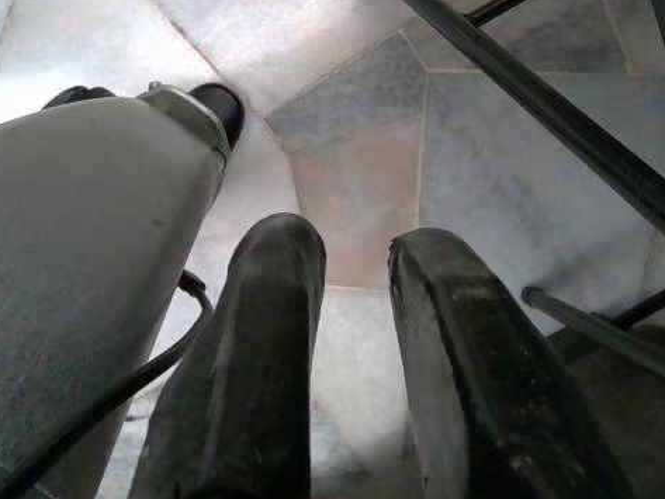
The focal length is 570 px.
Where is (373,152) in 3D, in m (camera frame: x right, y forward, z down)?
(0.045, 0.632, -0.110)

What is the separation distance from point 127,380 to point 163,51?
53.2cm

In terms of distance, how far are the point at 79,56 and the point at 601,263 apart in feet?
2.112

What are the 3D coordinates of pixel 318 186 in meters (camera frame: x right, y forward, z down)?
(-0.017, 0.638, -0.073)

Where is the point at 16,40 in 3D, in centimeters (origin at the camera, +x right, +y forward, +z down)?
(-31.8, 55.2, -21.0)

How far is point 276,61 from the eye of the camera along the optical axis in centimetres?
59.0

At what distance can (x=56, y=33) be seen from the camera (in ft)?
1.817

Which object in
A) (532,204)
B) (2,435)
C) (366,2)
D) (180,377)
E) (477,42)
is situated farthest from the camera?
(532,204)

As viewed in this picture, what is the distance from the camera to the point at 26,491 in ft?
0.320

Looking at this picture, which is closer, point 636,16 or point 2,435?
point 2,435

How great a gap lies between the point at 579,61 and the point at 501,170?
0.146 m

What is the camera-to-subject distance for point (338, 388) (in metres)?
0.719

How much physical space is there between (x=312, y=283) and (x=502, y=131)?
603mm

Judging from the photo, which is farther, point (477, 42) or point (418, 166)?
point (418, 166)

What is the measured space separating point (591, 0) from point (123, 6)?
0.496 m

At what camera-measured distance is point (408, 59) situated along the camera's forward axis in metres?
0.603

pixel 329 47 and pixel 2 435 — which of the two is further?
pixel 329 47

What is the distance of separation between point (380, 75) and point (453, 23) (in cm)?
16.3

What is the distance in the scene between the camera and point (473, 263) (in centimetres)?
8.2

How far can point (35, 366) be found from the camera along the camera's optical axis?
107 mm

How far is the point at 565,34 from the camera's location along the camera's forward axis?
605 millimetres

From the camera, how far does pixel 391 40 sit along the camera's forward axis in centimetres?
59.5

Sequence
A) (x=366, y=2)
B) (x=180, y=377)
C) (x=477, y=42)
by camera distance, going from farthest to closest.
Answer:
(x=366, y=2)
(x=477, y=42)
(x=180, y=377)
